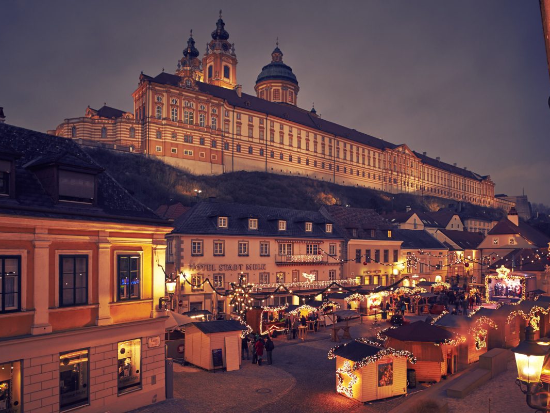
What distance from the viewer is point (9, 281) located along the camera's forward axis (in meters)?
14.1

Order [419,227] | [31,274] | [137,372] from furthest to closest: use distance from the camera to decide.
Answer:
1. [419,227]
2. [137,372]
3. [31,274]

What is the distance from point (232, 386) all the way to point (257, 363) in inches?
157

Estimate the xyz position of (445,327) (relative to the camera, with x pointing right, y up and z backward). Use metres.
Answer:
(8.51, -6.03, -22.39)

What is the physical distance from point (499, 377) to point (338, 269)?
2677cm

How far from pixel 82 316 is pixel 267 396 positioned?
7.81 meters

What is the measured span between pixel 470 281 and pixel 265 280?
126 feet

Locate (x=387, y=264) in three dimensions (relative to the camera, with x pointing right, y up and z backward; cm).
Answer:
(1260, -650, -5048)

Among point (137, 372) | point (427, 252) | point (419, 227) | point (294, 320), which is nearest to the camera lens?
point (137, 372)

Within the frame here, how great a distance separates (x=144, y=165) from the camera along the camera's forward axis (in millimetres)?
79656

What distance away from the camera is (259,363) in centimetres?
2313

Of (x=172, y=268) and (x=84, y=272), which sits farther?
(x=172, y=268)

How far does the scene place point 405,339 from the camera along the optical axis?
20.1 meters

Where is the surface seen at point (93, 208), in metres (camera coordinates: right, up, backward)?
(-6.57, -0.06, -16.56)

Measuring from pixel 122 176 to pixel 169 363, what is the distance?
61.3m

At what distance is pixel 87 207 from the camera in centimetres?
1640

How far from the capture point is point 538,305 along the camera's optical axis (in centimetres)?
2719

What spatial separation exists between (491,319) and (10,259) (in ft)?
76.9

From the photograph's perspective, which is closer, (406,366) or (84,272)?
(84,272)

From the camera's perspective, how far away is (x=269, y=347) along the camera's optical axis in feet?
75.7

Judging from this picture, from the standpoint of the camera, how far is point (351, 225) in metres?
49.6

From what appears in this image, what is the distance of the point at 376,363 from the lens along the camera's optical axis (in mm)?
17852
